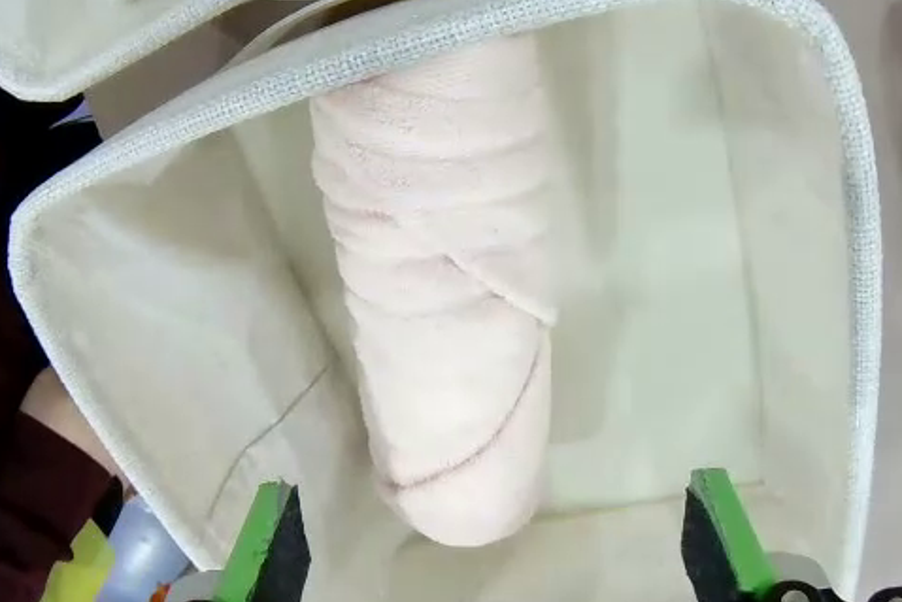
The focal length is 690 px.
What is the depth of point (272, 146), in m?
0.269
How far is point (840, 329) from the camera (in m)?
0.153
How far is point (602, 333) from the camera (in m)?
0.303
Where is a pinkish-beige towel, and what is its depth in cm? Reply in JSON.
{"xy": [438, 350], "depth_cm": 23.5}
